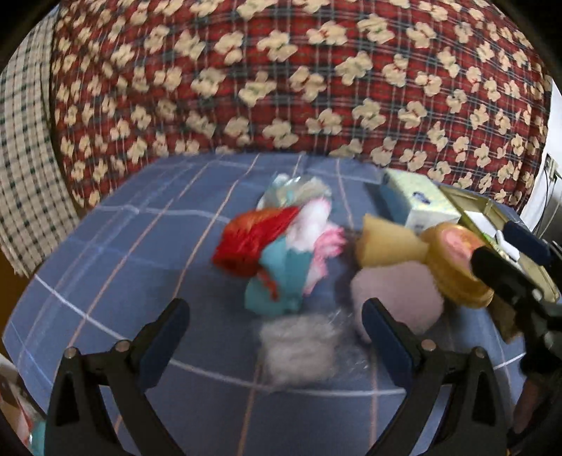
**Estimate the distance from the camera to point 286,396. (Unit: centimeters) Roughly is fine.**
12 cm

**the depth at point 292,236? (Unit: centimeters) Roughly is fine.**
19 cm

**What distance separates point 434,277 from the camera? (Unit: centimeters) Roughly is fine.**
16 cm

**Is the distance from the camera to point 146,334 smaller than the distance from the camera to point 204,197? True or false?**
true

**Work out how far point 237,213 is from the camera's viewpoint. (Unit: centimeters) Roughly is fine.**
28 cm

**Checking: how far is point 293,225 from my camera right now? (Unit: centimeters) Roughly is fine.**
20 cm

